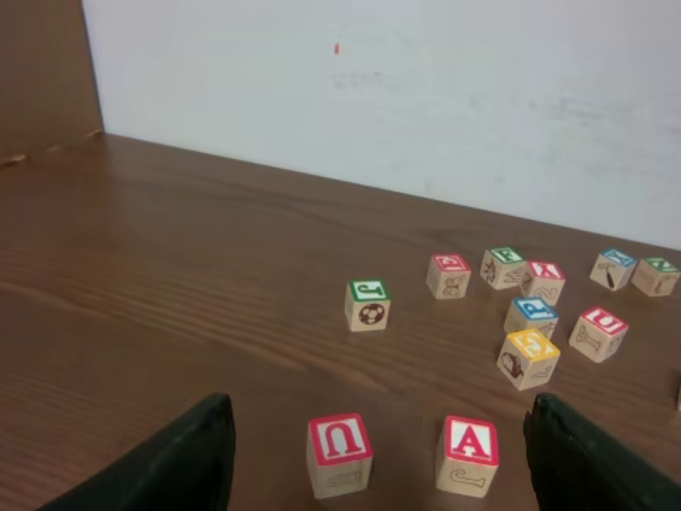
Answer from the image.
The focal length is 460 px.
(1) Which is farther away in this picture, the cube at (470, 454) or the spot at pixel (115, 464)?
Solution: the cube at (470, 454)
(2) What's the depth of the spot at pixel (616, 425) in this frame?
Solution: about 12.1 inches
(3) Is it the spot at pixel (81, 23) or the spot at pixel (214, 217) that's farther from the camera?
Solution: the spot at pixel (81, 23)
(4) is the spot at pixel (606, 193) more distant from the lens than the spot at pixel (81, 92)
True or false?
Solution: false
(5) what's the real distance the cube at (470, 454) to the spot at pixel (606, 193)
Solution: about 17.4 inches
